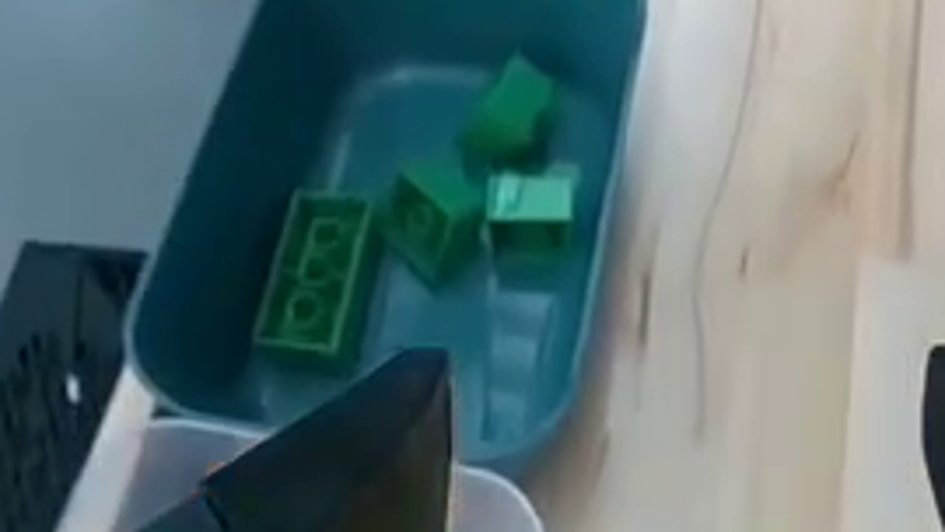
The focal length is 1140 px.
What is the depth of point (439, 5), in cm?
46.8
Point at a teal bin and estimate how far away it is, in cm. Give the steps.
Location: (404, 5)
Edges: (199, 144), (605, 220)
Size in the image = √((605 - 199)² + (220 - 144)²) = 413 px
True size ≈ 15.6 cm
Depth = focal length × true size / size in the image = 1140 × 15.6 / 413 = 43.1 cm
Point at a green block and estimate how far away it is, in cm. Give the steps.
Location: (316, 288)
Edges: (272, 266), (371, 287)
Size in the image = √((371 - 272)² + (287 - 266)²) = 101 px
True size ≈ 3.9 cm
Depth = focal length × true size / size in the image = 1140 × 3.9 / 101 = 44.0 cm
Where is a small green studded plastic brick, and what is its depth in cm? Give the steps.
Location: (505, 131)
Edges: (488, 163), (539, 71)
Size in the image = √((539 - 488)² + (163 - 71)²) = 105 px
True size ≈ 4.2 cm
Depth = focal length × true size / size in the image = 1140 × 4.2 / 105 = 45.6 cm
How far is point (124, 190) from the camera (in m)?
1.50
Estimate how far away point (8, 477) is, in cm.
69.9
